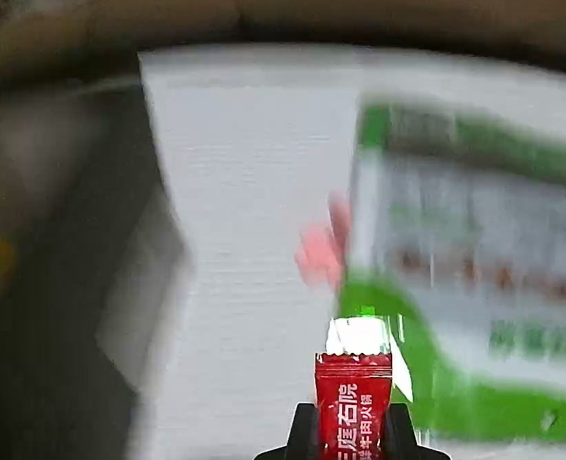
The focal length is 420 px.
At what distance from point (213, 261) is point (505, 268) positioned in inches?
6.52

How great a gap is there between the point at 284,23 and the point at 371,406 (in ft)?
2.756

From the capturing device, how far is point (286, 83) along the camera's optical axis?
0.372m

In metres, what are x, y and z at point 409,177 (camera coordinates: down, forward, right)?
(-0.037, 0.276, 0.083)

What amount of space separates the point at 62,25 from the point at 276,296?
873mm

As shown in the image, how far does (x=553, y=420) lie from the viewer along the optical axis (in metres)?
0.156

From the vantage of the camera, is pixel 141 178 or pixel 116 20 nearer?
pixel 141 178

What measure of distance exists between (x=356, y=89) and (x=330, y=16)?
53.6cm

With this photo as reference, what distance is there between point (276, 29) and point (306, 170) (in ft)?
2.131

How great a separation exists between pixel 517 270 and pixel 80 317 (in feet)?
0.727

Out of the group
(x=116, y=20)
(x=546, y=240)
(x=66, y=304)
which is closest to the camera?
(x=66, y=304)

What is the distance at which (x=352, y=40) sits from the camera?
2.729 ft

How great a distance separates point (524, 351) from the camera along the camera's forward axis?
0.603 ft

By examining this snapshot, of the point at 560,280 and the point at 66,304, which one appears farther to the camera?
the point at 560,280

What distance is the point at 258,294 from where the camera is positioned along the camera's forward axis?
216mm

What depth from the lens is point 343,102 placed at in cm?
34.6

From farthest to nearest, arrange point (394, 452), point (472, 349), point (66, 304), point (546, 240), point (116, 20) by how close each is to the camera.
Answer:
1. point (116, 20)
2. point (546, 240)
3. point (472, 349)
4. point (66, 304)
5. point (394, 452)

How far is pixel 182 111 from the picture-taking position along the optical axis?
0.347m

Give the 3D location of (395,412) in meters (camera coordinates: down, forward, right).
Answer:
(0.051, 0.108, 0.031)

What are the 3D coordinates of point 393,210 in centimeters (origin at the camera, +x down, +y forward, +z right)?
(-1.3, 25.5, 6.7)

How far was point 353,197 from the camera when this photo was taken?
26.5cm

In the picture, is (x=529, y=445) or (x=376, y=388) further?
(x=529, y=445)

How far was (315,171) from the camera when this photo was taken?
0.931 ft
